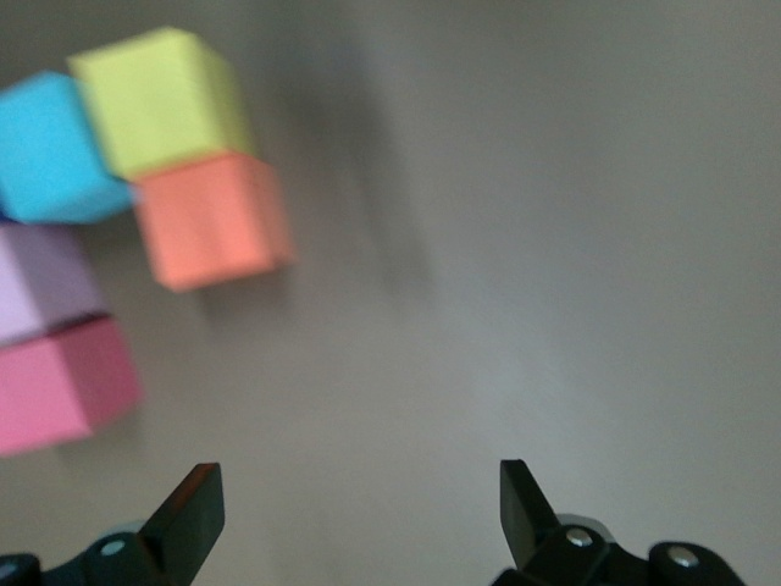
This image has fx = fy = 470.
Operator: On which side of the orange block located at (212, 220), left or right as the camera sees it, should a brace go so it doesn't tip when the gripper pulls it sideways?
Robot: Right
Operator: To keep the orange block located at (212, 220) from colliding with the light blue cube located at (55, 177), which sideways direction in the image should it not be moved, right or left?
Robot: Left
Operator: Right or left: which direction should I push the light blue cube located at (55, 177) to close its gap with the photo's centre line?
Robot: Right
